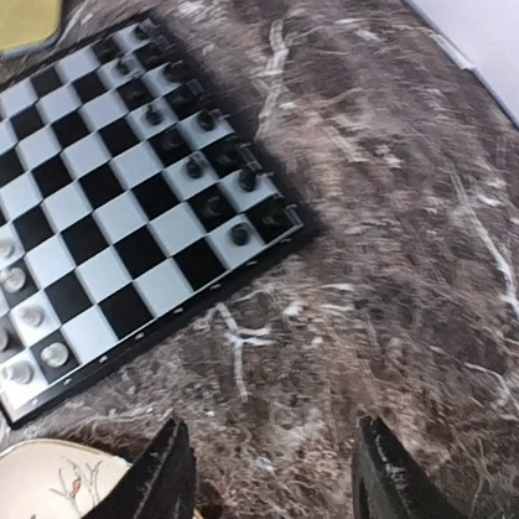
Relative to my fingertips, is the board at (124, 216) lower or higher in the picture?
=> higher
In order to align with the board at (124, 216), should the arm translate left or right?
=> left
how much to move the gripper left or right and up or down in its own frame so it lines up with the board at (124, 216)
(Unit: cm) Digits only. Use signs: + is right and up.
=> -11.2, -4.0
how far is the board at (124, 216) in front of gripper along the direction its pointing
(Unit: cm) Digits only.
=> 21.7
